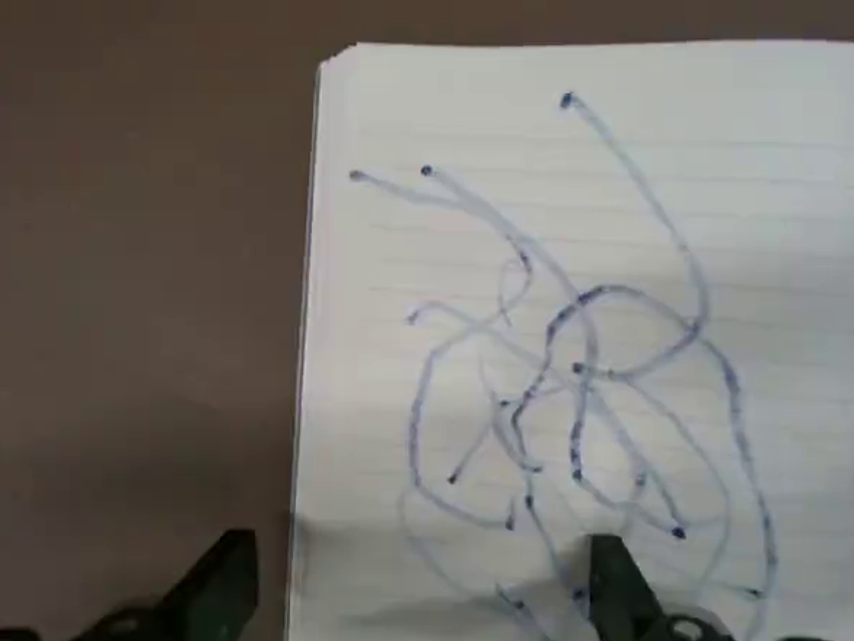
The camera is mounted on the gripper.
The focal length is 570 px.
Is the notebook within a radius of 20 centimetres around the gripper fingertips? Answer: yep
